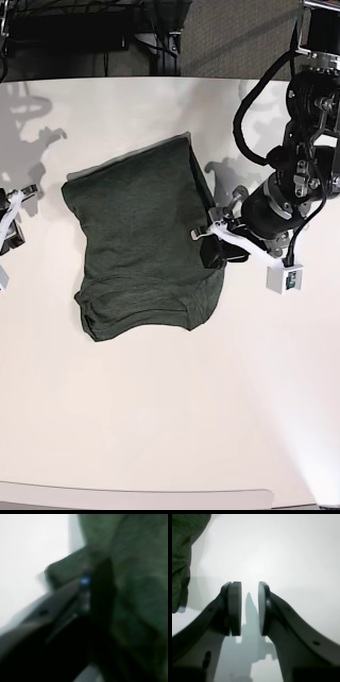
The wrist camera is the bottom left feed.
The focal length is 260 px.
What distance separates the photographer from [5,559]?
0.490 ft

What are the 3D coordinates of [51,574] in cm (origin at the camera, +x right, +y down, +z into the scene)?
(-1.6, -1.2, 14.6)

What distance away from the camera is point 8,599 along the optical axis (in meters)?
0.147

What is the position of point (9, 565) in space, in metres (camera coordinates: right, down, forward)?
(-0.037, -0.017, 0.150)

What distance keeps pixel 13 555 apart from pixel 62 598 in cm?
6.5

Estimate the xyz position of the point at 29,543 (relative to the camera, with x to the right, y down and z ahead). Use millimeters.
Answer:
(-28, -30, 154)

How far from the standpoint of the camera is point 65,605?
9.3 centimetres

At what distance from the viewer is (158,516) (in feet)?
0.517

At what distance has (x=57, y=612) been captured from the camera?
0.088 metres

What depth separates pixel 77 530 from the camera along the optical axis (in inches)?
6.32

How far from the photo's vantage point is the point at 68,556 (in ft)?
0.481

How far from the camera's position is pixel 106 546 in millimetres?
144

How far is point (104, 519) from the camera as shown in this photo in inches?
5.89
